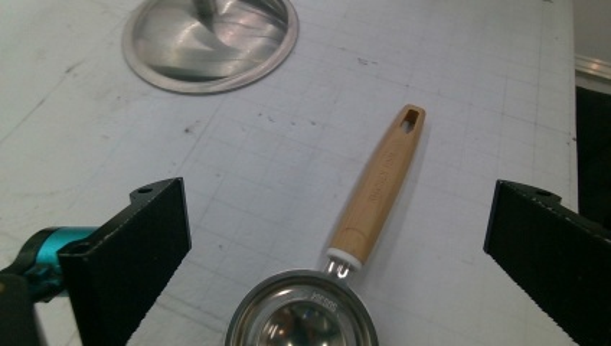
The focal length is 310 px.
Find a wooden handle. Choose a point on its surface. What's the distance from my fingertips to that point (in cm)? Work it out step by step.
Where the fingertips would meet: pixel (332, 193), depth: about 11.4 cm
Wooden handle: pixel (373, 195), depth: about 17.9 cm
Ahead = object depth - fingertip depth = 17.9 - 11.4 = 6.5 cm
Right of the fingertips: about 2.9 cm
Down from the fingertips: about 0.5 cm
Straight-line distance = sqrt(ahead^2 + right^2 + down^2) = sqrt(6.5^2 + 2.9^2 + 0.5^2) = 7.1 cm
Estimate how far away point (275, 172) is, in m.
0.206
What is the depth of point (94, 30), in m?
0.267
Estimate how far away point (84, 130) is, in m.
0.219
